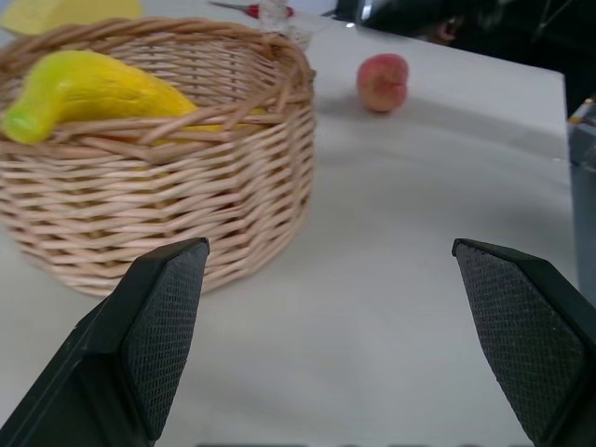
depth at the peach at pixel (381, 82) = 0.384 metres
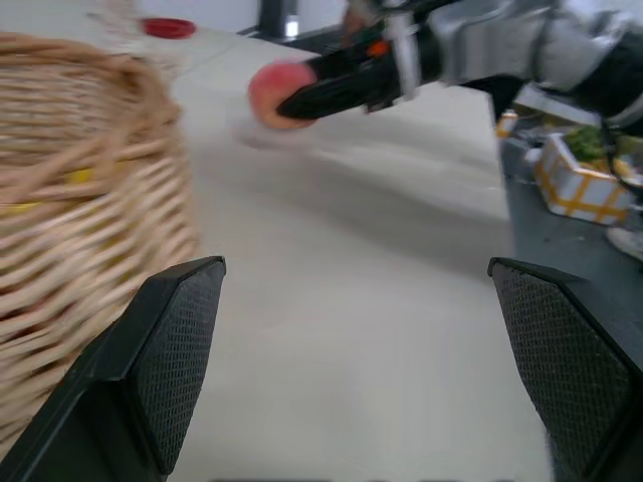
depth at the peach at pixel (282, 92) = 0.326 metres
